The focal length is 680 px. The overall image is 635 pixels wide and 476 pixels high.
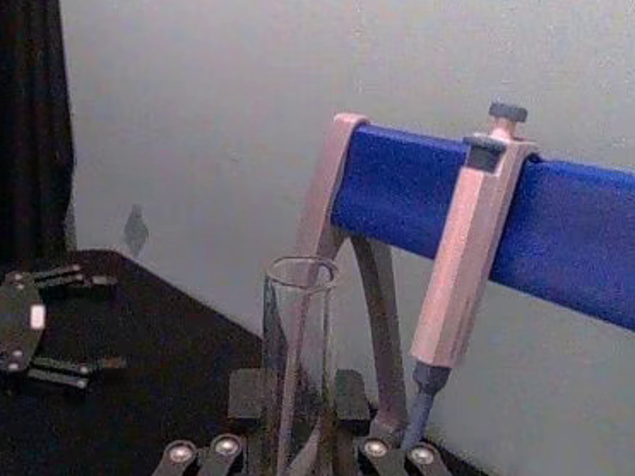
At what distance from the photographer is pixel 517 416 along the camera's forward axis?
1.697 feet

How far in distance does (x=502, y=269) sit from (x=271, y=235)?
0.375 m

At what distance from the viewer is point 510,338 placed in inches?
20.08

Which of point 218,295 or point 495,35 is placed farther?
point 218,295

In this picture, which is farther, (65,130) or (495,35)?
(65,130)

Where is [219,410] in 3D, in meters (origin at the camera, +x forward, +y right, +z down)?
(0.601, -0.086, 0.150)

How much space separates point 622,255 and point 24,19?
92.0 cm

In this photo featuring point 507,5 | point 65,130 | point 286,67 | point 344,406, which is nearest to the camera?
point 344,406

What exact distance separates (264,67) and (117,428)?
1.187ft

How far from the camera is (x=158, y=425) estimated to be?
0.571 m

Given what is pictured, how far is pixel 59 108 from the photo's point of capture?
1.012 m

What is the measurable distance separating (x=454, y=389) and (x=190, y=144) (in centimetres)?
41.4

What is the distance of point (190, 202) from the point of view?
808mm

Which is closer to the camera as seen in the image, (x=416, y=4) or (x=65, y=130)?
(x=416, y=4)

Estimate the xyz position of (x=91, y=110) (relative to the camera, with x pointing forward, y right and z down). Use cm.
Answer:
(96.4, -33.5, -18.9)

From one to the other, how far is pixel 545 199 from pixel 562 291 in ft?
0.150

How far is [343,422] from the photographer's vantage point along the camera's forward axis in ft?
0.486

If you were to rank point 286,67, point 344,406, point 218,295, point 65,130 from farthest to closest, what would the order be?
point 65,130 → point 218,295 → point 286,67 → point 344,406

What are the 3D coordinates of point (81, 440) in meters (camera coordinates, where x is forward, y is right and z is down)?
(0.543, -0.190, 0.163)

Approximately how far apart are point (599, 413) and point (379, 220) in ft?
0.661

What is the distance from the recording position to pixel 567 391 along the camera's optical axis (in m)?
0.485

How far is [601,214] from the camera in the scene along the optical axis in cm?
32.4

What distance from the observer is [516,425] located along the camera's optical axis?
52.0cm
